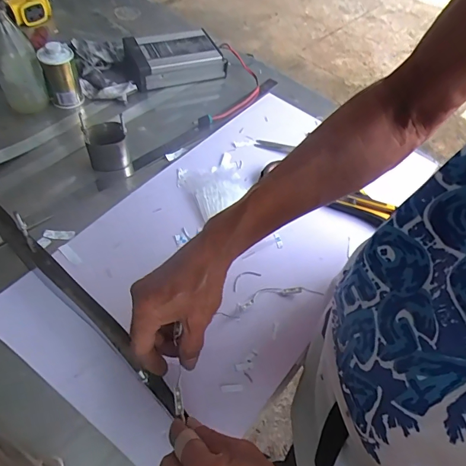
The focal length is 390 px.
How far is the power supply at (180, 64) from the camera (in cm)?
77.0
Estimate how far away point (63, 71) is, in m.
0.653
